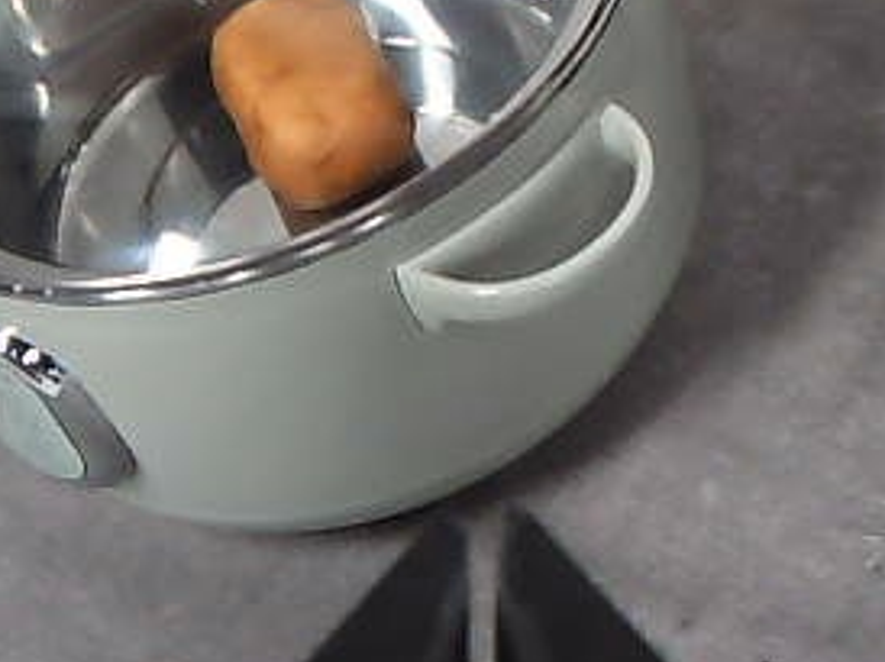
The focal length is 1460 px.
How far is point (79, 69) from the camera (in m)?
0.479
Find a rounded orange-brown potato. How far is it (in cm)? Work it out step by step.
Location: (308, 88)
Endpoints: (239, 130), (383, 58)
Span in pixels = sqrt((383 - 239)**2 + (130 - 58)**2) = 161 px
True span ~ 4.9 cm
Depth = focal length * true span / span in pixels = 1460 * 4.9 / 161 = 44.4 cm
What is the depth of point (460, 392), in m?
0.385
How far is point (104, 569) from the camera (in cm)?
45.9
